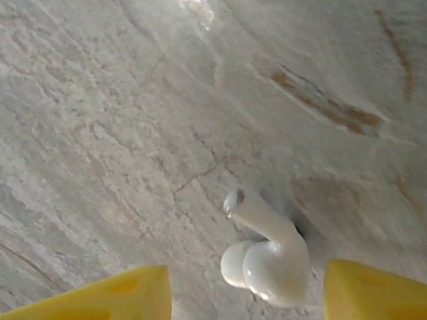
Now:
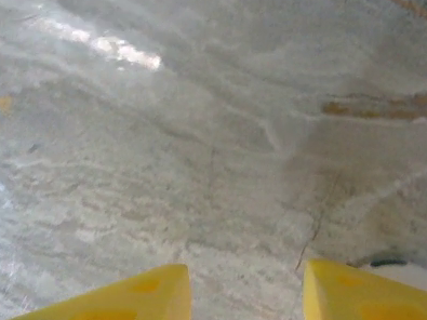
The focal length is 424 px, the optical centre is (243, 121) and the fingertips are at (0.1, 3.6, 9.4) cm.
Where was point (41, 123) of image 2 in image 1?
out of view
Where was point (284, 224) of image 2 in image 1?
[187, 150]
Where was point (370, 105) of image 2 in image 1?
[312, 94]
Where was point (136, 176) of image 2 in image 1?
[79, 41]
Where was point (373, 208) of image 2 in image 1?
[265, 175]
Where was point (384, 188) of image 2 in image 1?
[283, 165]
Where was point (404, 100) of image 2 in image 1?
[341, 105]
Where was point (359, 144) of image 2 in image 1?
[285, 120]
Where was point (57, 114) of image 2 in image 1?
out of view
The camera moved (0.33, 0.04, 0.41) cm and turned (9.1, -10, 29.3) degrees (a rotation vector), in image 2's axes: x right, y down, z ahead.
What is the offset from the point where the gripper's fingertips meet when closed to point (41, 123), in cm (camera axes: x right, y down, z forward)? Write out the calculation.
Same point in image 1: out of view, so can't triangulate
Depth by eye ≈ 8.9 cm
Right of the camera = (x - centre x) × depth / focal length = (41 - 243) × 8.9 / 424 = -4.2 cm
Down from the camera = (y - centre y) × depth / focal length = (123 - 121) × 8.9 / 424 = 0.0 cm
From the fingertips = (right, down, depth) - fingertips = (-4.2, 0.0, 8.9) - (0.1, 3.6, 9.4) = (-4.3, -3.6, -0.5) cm
If I closed now, would that point be between the fingertips? no
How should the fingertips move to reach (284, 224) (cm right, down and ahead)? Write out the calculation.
Same point in image 1: (187, 150)
Lens distortion: small
Corrected for the turn = (187, 150) rotated by (-9.1, 10, -29.3) degrees = (297, 222)
Disparity in x = 297 - 284 = 13 px
Pixels from centre = 297 - 243 = 54 px
Depth = (focal length × move right - pixels from centre × move ahead) / disparity = (424 × 0.33 - 54 × 0.41) / 13 = (139.92 - 22.14) / 13 = 117.78 / 13 = 9.1 cm
Right of the camera = (x - centre x) × depth / focal length = (284 - 243) × 9.1 / 424 = 0.9 cm
Down from the camera = (y - centre y) × depth / focal length = (224 - 121) × 9.1 / 424 = 2.2 cm
From the fingertips = (right, down, depth) - fingertips = (0.9, 2.2, 9.1) - (0.1, 3.6, 9.4) = (0.8, -1.4, -0.3) cm
If I closed now, would that point be between the fingertips? maybe
